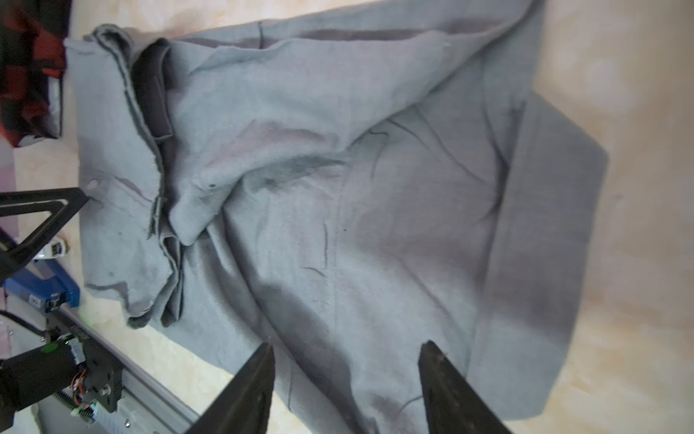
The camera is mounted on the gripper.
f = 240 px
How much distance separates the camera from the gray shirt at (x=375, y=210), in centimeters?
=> Roughly 14.7 cm
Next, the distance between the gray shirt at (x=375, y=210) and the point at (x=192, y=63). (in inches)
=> Roughly 7.2 in
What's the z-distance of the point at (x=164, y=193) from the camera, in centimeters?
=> Roughly 20.5 cm
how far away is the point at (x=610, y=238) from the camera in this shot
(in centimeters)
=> Roughly 11.5 cm
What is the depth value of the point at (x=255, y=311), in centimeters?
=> Roughly 19.1 cm
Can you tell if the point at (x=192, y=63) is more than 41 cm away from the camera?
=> No
